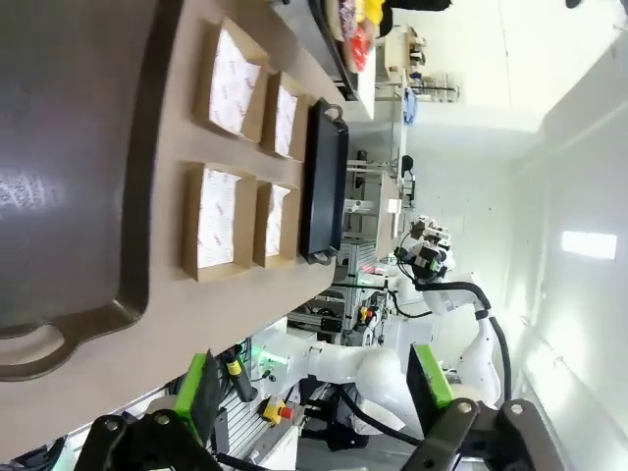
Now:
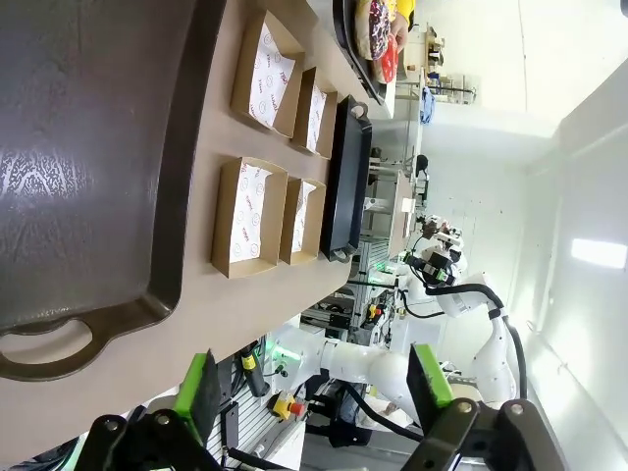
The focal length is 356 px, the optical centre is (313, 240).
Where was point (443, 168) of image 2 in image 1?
[429, 168]
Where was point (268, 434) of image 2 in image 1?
[261, 439]
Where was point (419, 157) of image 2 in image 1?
[404, 158]
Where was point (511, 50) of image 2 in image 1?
[493, 47]
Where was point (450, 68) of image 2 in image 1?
[433, 67]
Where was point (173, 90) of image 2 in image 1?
[133, 102]
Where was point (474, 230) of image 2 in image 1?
[463, 229]
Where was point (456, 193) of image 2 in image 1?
[444, 192]
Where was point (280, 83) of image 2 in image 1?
[245, 89]
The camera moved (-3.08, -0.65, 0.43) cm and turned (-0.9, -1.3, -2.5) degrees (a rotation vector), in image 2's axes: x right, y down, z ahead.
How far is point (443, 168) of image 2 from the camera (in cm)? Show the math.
In image 1: (429, 168)
Lens distortion: too large to triangulate
Depth: about 475.5 cm
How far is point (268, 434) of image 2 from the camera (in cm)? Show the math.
In image 1: (261, 439)
Lens distortion: too large to triangulate
Depth: about 103.0 cm
